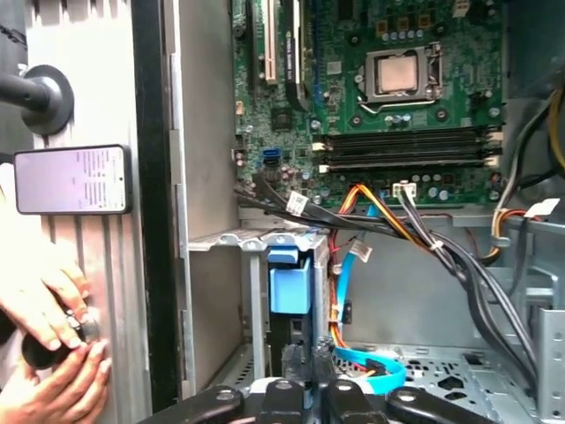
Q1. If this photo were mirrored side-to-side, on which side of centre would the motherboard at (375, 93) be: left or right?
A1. left

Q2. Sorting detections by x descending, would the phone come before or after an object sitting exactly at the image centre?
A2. after

